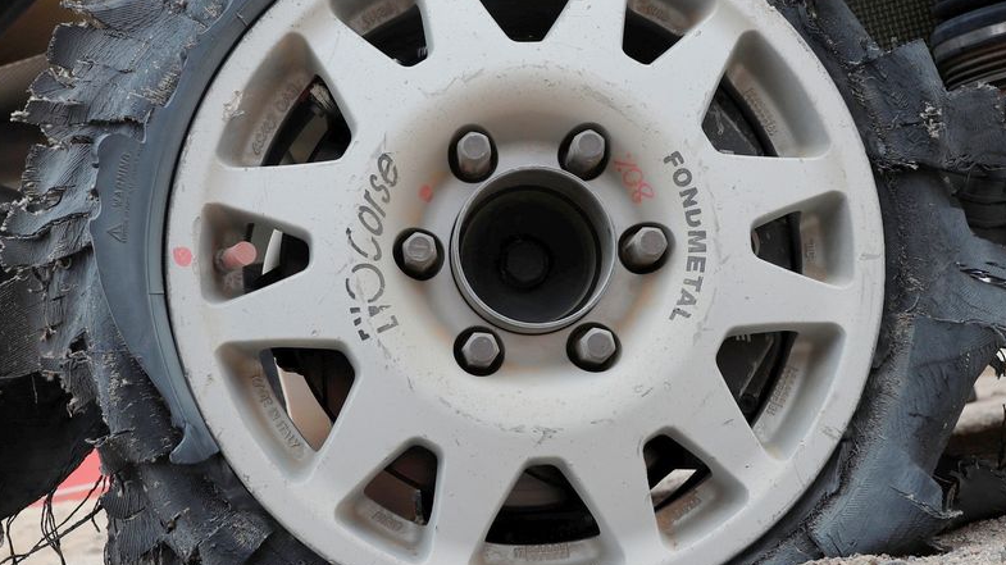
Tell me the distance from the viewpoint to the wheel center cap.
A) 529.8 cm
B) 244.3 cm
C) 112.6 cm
C
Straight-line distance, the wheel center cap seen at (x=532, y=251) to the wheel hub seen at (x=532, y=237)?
0.9 cm
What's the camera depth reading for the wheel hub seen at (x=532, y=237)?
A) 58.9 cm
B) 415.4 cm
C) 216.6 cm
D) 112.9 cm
D
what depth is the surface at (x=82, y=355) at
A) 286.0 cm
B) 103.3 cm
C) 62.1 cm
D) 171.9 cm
B
